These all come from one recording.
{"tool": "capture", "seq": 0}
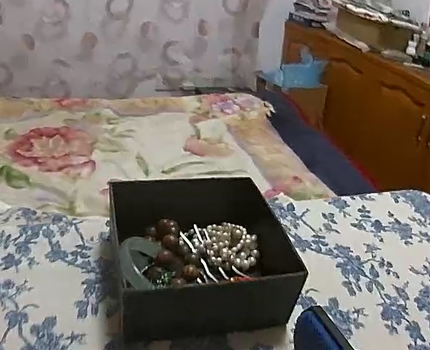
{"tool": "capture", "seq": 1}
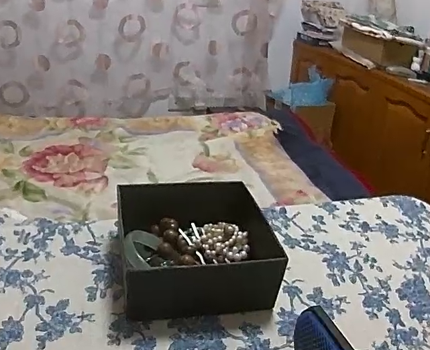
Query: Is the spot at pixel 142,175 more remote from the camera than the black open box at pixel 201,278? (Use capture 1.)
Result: Yes
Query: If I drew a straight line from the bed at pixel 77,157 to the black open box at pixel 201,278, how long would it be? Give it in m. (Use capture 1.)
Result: 0.99m
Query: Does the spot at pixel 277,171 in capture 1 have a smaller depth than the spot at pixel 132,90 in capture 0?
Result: Yes
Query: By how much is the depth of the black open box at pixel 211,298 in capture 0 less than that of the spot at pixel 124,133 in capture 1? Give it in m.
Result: 1.13m
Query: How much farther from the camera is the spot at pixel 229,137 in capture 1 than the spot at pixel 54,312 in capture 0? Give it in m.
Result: 1.14m
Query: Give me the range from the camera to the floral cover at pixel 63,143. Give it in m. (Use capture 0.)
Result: 1.12m
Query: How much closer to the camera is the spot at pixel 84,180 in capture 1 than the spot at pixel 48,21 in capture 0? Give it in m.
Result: 0.74m
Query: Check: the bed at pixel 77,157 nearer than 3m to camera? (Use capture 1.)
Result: Yes
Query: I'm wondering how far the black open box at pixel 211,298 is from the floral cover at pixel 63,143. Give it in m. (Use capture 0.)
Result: 0.97m
